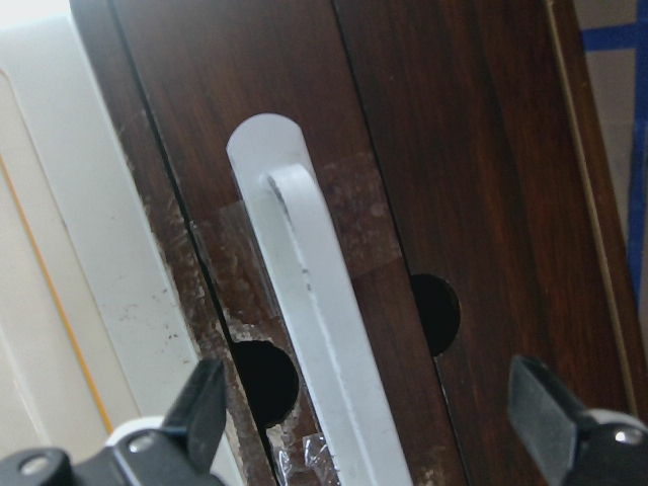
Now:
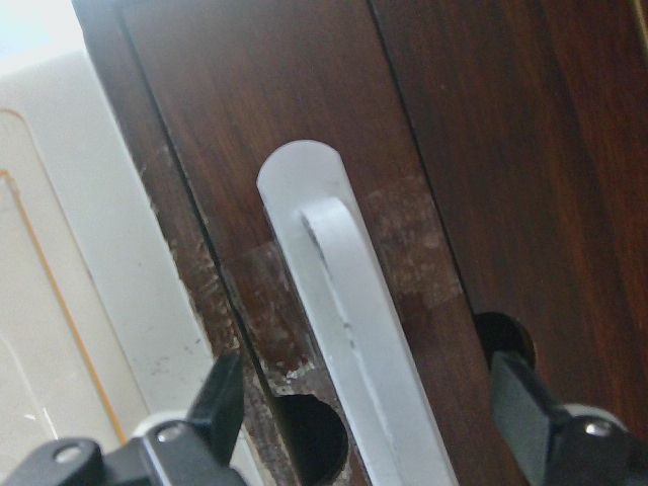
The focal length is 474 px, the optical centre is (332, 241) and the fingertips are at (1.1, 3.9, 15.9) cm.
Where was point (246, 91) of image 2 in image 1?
[219, 66]
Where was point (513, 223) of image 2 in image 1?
[446, 199]
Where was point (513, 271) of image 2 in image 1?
[445, 240]
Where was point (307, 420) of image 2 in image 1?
[262, 362]
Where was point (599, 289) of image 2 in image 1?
[514, 259]
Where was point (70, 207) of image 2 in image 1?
[48, 161]
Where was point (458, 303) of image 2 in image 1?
[397, 265]
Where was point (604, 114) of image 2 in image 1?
[523, 112]
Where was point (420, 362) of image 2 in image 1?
[364, 315]
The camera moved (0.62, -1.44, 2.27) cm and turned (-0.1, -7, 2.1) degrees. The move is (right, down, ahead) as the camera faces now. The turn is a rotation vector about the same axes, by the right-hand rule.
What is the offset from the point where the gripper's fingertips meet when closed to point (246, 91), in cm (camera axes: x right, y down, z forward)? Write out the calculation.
Match in image 1: (219, 66)
Lens distortion: small
With the camera's turn undone = (219, 66) rotated by (0.1, 7, -2.1) degrees = (273, 72)
Disparity in x = 273 − 246 = 27 px
Pixels from centre = 273 − 332 = -59 px
Depth = (focal length × move right − pixels from centre × move ahead) ÷ disparity = (474 × 0.62 − (-59) × 2.27) ÷ 27 = (293.88 − (-133.93)) ÷ 27 = 427.81 ÷ 27 = 15.8 cm
Right of the camera = (x − centre x) × depth ÷ focal length = (246 − 332) × 15.8 ÷ 474 = -2.9 cm
Down from the camera = (y − centre y) × depth ÷ focal length = (91 − 241) × 15.8 ÷ 474 = -5.0 cm
From the fingertips = (right, down, depth) − fingertips = (-2.9, -5.0, 15.8) − (1.1, 3.9, 15.9) = (-4.0, -8.9, -0.1) cm
Is that point where the fingertips would close? no
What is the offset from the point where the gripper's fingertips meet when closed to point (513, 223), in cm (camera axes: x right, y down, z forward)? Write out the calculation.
Match in image 1: (446, 199)
Lens distortion: small
With the camera's turn undone = (446, 199) rotated by (0.1, 7, -2.1) degrees = (508, 191)
Disparity in y = 191 − 223 = -32 px
Pixels from centre = 191 − 241 = -50 px
Depth = (focal length × move down − pixels from centre × move ahead) ÷ disparity = (474 × (-1.44) − (-50) × 2.27) ÷ (-32) = (-682.56 − (-113.5)) ÷ (-32) = -569.06 ÷ (-32) = 17.8 cm
Right of the camera = (x − centre x) × depth ÷ focal length = (513 − 332) × 17.8 ÷ 474 = 6.8 cm
Down from the camera = (y − centre y) × depth ÷ focal length = (223 − 241) × 17.8 ÷ 474 = -0.7 cm
From the fingertips = (right, down, depth) − fingertips = (6.8, -0.7, 17.8) − (1.1, 3.9, 15.9) = (5.7, -4.6, 1.9) cm
Is that point where the fingertips would close? no
